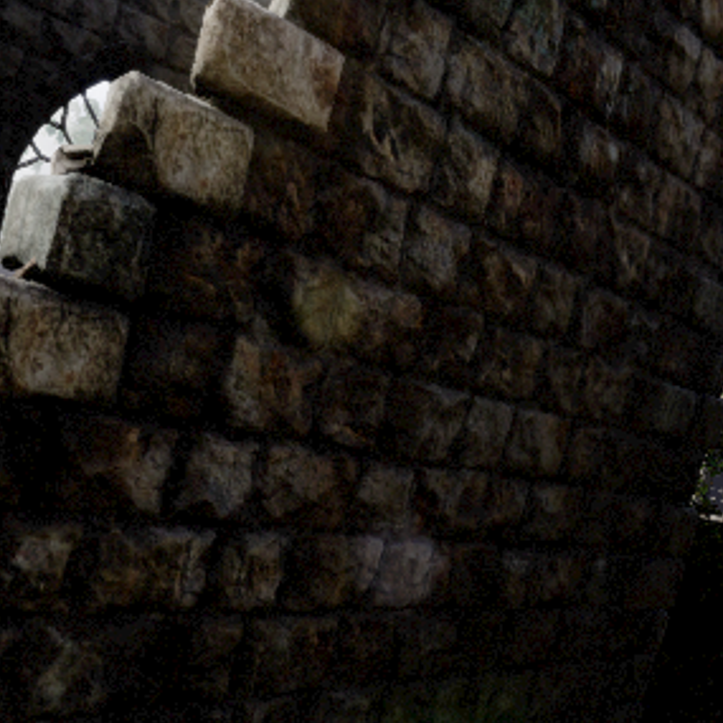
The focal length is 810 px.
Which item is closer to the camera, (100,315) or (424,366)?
(100,315)

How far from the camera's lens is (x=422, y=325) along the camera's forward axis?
4.08 metres

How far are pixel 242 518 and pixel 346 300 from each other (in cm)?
109

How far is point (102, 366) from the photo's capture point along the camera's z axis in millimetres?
2986

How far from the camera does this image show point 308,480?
12.4ft

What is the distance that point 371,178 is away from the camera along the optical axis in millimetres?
3726

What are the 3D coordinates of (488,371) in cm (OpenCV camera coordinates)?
(70, 7, 446)

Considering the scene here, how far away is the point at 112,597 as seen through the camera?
3.21m

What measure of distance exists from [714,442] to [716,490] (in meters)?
17.4

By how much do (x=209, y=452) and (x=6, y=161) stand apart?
228 inches

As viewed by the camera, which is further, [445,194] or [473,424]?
[473,424]

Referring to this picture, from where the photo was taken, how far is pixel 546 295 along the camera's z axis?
4.68 metres

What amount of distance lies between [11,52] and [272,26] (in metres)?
5.71

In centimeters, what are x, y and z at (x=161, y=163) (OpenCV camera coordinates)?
(-73, -71, 300)

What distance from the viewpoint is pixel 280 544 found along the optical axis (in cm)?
372

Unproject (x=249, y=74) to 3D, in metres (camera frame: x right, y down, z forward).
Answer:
(-0.43, -1.08, 3.19)

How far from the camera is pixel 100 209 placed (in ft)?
9.32

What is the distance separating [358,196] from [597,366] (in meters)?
2.22

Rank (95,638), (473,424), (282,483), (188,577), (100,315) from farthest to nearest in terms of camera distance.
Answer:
(473,424), (282,483), (188,577), (95,638), (100,315)

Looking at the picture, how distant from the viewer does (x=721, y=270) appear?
19.5 feet

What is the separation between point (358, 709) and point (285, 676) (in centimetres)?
62

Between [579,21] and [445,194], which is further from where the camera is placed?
[579,21]

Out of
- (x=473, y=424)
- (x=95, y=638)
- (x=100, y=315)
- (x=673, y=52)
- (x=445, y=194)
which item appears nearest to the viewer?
(x=100, y=315)
